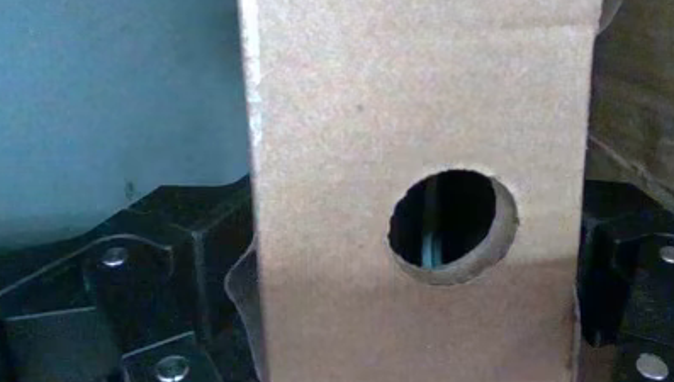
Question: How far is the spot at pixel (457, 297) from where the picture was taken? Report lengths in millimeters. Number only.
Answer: 122

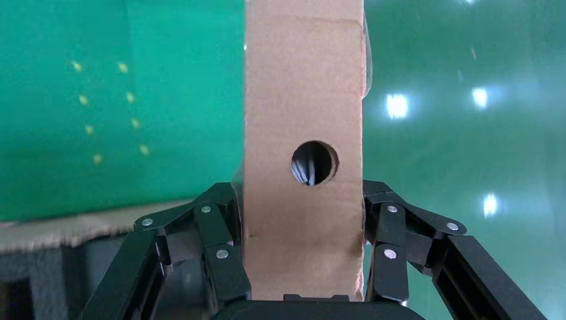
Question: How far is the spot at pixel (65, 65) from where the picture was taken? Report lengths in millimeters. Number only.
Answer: 512

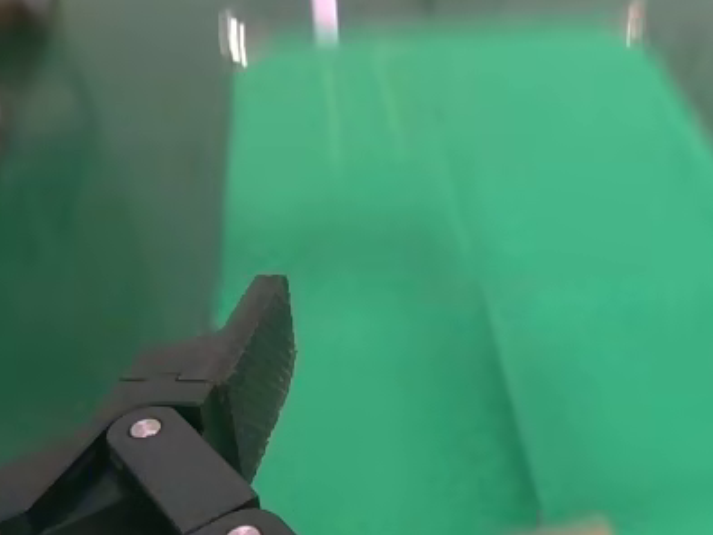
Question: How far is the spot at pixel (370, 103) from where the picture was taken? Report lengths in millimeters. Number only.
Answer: 1125

